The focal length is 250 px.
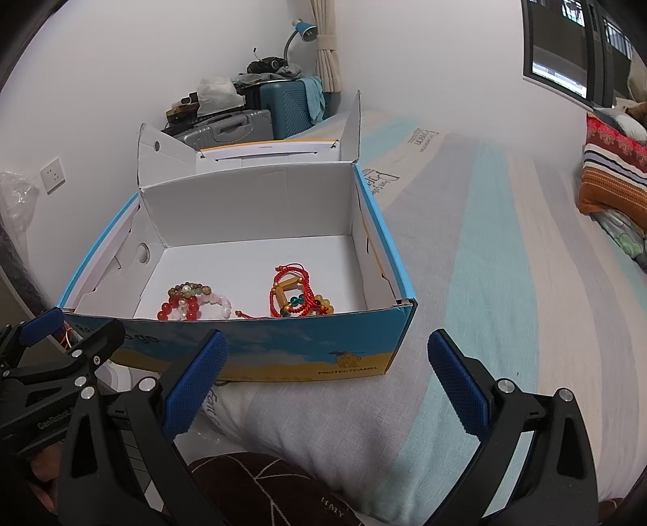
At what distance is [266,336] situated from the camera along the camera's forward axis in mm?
154

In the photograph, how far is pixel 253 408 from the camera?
20.5 cm

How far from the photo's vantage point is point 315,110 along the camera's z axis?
1078 millimetres

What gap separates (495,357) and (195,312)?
0.35 meters

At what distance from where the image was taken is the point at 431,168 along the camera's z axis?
0.67m

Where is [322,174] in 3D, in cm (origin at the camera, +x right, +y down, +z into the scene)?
(-1.0, -11.7, 31.5)

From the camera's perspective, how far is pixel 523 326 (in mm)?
245

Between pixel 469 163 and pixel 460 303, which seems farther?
pixel 469 163

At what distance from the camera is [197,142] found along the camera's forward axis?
0.65m

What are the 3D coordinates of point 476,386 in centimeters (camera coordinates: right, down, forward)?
(5.0, 4.2, 6.6)

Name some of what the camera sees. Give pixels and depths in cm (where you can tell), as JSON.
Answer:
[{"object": "dark patterned cushion", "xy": [259, 482]}, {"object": "bed", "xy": [506, 283], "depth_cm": 30.4}]

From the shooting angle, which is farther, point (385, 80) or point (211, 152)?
point (385, 80)

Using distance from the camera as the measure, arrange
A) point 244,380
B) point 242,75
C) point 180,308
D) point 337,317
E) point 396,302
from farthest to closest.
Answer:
point 242,75 > point 180,308 > point 244,380 > point 396,302 > point 337,317

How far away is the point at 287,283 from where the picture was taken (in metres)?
0.29

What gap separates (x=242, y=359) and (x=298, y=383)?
68 millimetres

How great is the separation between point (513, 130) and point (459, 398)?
1.32 meters

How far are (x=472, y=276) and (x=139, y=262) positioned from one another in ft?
1.62

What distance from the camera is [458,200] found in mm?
510
